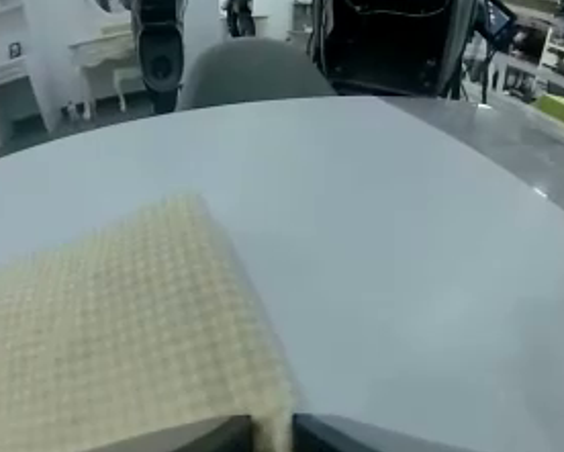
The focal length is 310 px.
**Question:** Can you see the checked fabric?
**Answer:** yes

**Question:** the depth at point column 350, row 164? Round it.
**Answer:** 11 in

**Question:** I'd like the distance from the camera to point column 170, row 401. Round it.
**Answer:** 4 in

